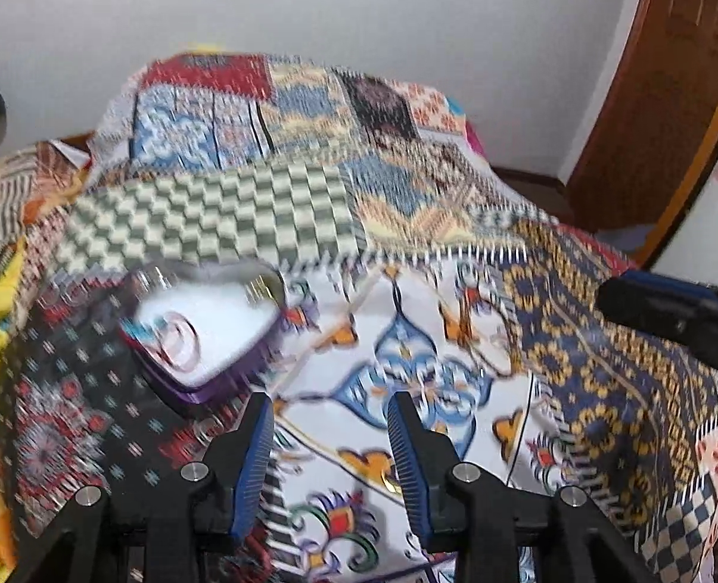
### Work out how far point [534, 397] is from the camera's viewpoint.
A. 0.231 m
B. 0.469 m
A

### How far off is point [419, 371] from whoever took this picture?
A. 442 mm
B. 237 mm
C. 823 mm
B

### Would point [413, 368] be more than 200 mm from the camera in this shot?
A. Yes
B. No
A

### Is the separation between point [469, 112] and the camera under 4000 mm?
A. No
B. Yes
B

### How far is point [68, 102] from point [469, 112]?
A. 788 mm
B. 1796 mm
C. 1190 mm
B

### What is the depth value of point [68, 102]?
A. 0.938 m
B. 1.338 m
A

